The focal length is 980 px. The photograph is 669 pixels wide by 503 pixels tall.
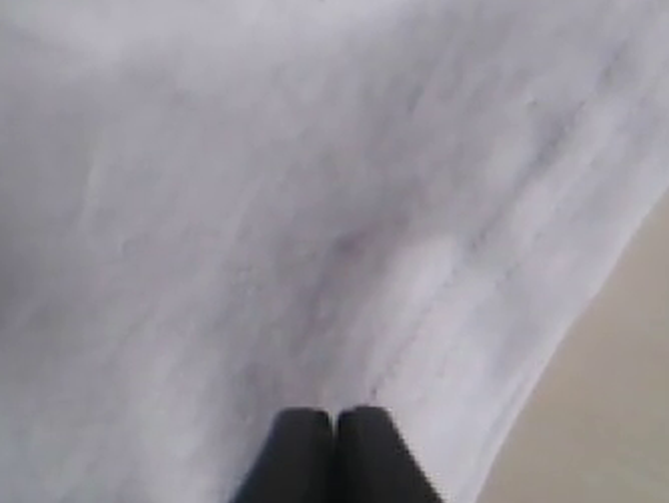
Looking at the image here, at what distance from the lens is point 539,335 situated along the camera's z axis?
0.17m

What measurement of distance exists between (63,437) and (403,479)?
9.8 centimetres

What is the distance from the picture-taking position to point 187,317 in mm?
177

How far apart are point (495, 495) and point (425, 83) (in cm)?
7.3

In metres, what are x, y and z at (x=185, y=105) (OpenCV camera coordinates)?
(-0.027, -0.026, 0.176)

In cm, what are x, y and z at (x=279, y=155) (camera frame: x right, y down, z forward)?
(-1.0, -1.7, 17.6)

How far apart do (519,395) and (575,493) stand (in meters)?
0.02

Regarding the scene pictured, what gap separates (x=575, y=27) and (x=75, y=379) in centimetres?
10.9

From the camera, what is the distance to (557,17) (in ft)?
0.57

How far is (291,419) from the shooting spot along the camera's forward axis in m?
0.11

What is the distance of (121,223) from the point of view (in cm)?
17.7

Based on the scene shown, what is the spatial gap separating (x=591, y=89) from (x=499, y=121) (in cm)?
1.7

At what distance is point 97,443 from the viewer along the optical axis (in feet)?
0.58

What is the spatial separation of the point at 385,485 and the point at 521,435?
0.274ft

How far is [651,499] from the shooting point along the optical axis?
0.569ft

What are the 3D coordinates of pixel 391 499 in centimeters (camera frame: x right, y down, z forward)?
(0.5, 2.3, 9.3)

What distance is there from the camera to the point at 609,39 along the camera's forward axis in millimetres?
174

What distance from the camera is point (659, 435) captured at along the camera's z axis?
0.17m
